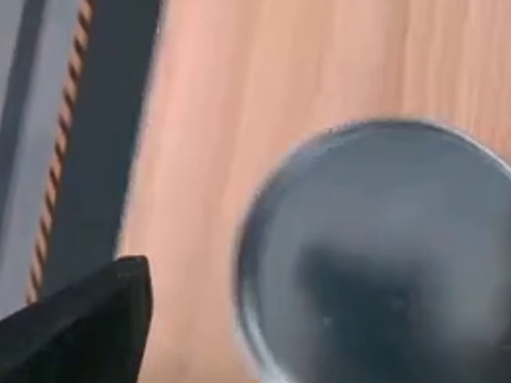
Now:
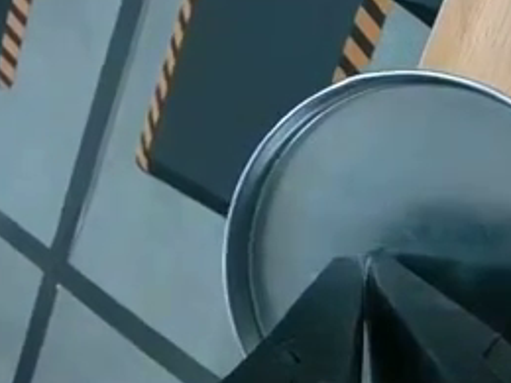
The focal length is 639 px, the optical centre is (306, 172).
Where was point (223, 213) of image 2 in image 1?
hidden
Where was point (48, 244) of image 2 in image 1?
out of view
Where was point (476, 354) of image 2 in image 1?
on the gripper
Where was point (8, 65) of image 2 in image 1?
out of view
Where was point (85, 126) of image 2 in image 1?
out of view
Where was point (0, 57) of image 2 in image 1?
out of view
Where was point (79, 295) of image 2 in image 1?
out of view
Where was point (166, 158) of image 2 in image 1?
hidden
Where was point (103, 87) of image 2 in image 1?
out of view
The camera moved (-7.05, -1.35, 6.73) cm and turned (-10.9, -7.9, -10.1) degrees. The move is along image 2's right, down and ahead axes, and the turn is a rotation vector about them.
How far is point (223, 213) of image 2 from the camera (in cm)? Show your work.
In image 1: hidden, so can't triangulate
Estimated depth ≈ 141.4 cm
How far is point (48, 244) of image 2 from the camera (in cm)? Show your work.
In image 1: out of view, so can't triangulate
Estimated depth ≈ 170.4 cm
